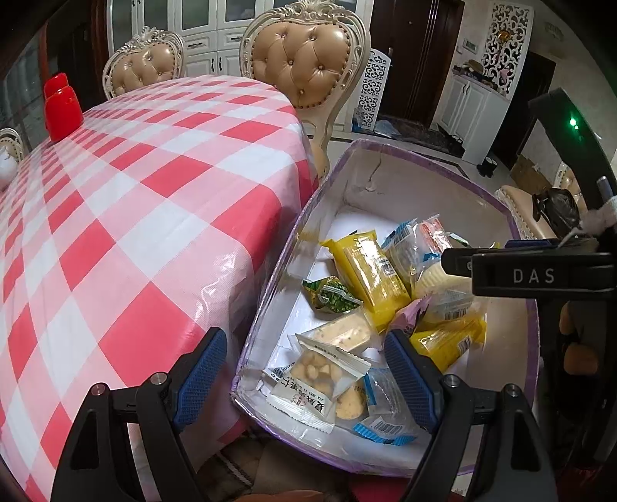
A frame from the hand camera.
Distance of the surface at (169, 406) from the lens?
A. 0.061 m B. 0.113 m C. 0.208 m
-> A.
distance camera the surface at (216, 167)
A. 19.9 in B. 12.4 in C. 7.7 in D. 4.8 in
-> C.
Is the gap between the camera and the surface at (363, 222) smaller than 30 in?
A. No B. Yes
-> B.
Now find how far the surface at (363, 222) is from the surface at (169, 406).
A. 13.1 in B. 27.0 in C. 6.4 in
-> A.
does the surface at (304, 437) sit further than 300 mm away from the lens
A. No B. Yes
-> A.
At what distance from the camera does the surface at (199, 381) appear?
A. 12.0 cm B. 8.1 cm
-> B.
